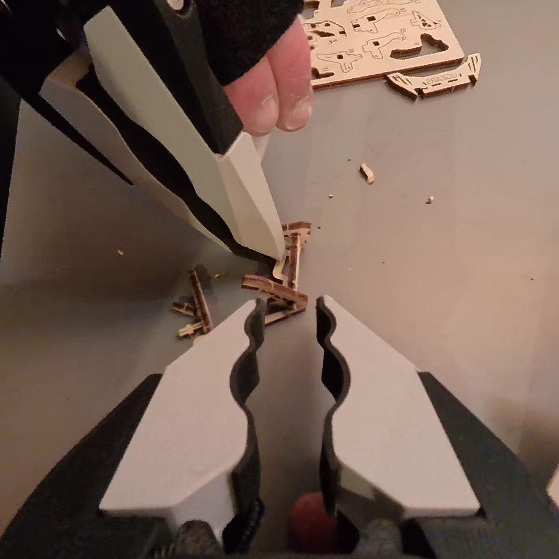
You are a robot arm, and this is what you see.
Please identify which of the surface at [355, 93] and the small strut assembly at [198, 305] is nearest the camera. small strut assembly at [198, 305]
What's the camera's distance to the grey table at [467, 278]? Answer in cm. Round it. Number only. 17
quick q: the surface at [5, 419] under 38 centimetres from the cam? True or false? True
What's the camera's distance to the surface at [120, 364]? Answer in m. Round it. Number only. 0.16
